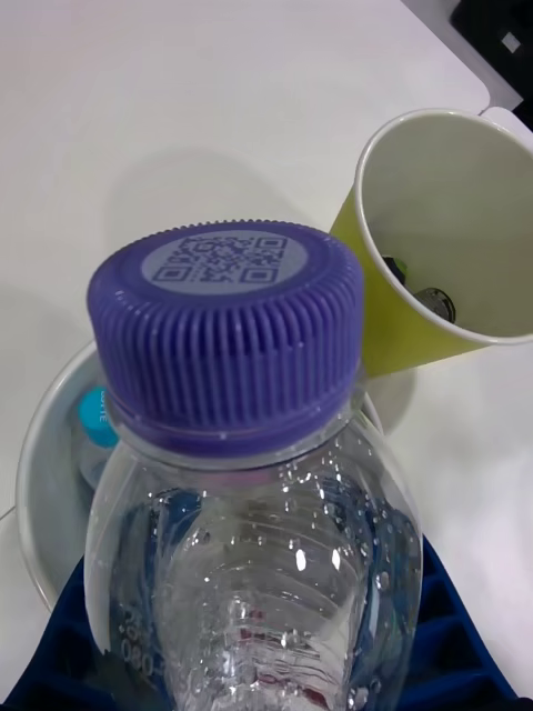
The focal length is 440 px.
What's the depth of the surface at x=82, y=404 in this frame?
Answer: 257 millimeters
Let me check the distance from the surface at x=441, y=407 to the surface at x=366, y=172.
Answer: 315 millimeters
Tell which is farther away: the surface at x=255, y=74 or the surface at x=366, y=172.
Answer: the surface at x=255, y=74
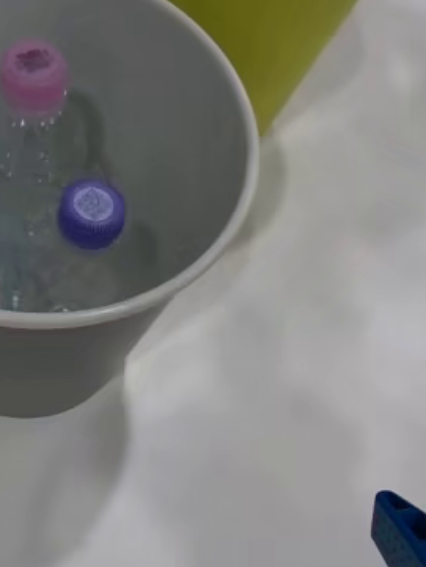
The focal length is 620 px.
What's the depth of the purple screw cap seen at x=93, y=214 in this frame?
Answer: 283 millimeters
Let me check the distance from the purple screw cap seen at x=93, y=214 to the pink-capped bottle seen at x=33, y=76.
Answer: 76 millimeters
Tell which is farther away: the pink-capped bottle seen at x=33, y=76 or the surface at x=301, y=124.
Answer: the surface at x=301, y=124
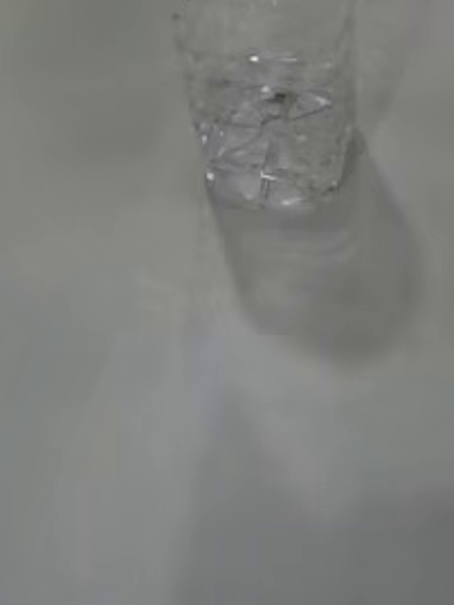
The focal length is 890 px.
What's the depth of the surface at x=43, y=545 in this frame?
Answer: 288 millimeters
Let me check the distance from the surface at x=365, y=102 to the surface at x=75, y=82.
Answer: 130 millimeters
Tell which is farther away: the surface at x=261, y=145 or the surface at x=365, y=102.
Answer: the surface at x=365, y=102
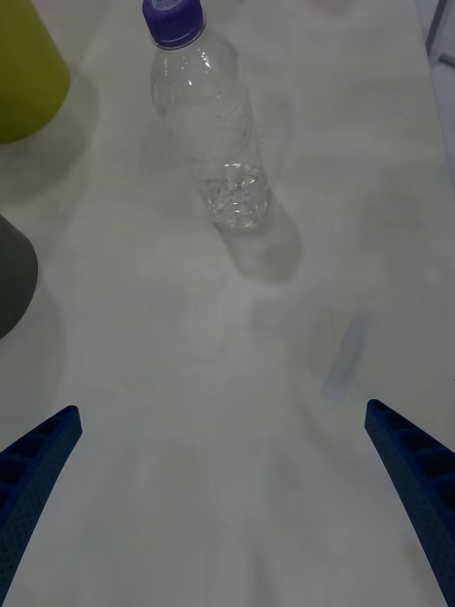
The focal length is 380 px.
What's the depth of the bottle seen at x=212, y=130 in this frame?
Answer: 254 millimeters
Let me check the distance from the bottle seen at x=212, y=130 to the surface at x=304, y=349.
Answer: 190 millimeters
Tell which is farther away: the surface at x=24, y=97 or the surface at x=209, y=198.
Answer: the surface at x=24, y=97
